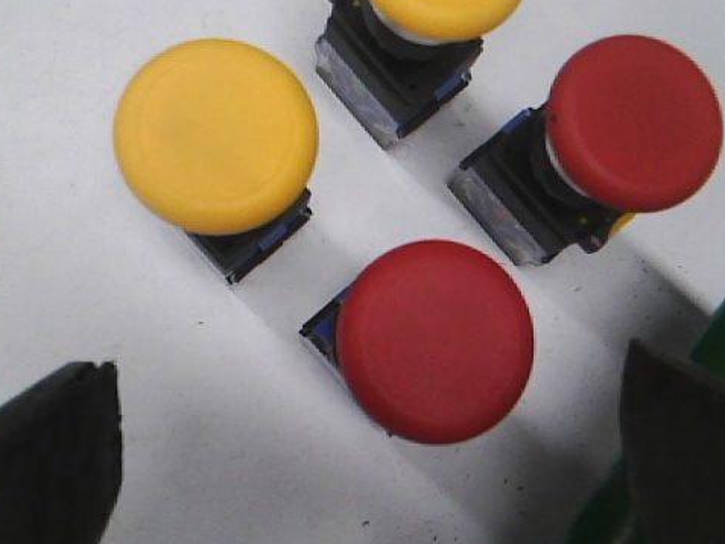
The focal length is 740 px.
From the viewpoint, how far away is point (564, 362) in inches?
8.76

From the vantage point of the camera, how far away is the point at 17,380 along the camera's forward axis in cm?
19.9

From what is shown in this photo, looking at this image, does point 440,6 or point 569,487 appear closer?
point 440,6

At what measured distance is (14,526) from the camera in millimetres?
77

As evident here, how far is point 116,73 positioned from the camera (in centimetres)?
21.4

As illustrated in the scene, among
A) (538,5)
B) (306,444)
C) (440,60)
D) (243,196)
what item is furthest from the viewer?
(538,5)

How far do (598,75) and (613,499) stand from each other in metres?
0.087

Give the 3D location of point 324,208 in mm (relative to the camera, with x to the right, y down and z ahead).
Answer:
(-11, -19, 218)

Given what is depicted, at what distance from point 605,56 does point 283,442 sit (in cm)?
12.8

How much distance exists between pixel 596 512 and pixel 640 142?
0.076m

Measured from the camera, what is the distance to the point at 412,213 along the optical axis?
222mm

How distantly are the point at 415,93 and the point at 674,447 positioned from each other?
12.0cm

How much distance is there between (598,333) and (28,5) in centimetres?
19.2

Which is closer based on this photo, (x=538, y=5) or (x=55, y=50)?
(x=55, y=50)

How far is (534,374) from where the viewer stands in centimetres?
22.0

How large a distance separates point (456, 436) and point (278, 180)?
0.192 feet

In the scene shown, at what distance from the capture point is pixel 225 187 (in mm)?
139

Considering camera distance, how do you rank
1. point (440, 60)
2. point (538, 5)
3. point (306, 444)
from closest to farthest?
point (440, 60) < point (306, 444) < point (538, 5)

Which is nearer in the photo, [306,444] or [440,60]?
[440,60]

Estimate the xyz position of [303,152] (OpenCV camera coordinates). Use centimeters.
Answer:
(-1.1, -2.3, 14.2)

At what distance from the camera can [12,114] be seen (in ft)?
0.684

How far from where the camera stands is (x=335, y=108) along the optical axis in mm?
223

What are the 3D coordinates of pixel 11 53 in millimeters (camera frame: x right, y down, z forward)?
(-99, -62, 211)
